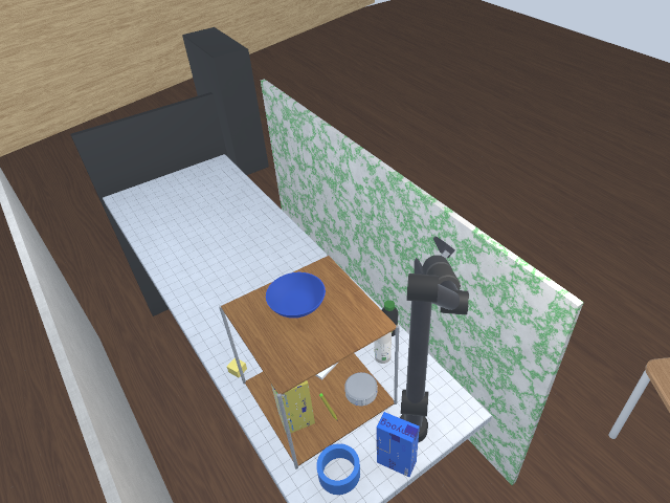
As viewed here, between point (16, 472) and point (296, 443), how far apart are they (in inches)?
55.34

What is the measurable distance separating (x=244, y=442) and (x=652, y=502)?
1523 mm

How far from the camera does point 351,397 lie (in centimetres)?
134.3

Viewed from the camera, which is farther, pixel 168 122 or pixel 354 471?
pixel 168 122

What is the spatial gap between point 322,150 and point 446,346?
880mm

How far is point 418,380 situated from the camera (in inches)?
45.54

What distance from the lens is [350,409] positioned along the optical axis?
1353mm

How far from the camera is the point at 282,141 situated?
2.350 meters

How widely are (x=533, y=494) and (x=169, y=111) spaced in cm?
199.5

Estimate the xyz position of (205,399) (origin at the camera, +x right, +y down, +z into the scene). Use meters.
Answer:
(-0.542, 0.626, 2.243)

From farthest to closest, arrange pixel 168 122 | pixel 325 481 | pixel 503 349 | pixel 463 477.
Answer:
1. pixel 168 122
2. pixel 463 477
3. pixel 503 349
4. pixel 325 481

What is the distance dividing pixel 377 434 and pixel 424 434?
0.168m

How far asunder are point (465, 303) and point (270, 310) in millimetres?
448

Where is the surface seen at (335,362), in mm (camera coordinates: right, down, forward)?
(2, 232, 1095)

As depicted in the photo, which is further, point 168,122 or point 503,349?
point 168,122

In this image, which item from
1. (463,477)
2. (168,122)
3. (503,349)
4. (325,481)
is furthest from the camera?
(168,122)

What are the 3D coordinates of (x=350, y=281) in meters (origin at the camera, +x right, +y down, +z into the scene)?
(0.038, 0.073, 1.269)

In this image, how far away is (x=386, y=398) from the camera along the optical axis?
4.487ft

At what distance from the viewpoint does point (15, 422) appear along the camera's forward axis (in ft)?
7.324

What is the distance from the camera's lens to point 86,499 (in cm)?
196.9

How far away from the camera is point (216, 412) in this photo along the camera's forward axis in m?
2.194

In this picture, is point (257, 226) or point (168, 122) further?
point (168, 122)

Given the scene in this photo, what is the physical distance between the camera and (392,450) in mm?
1168
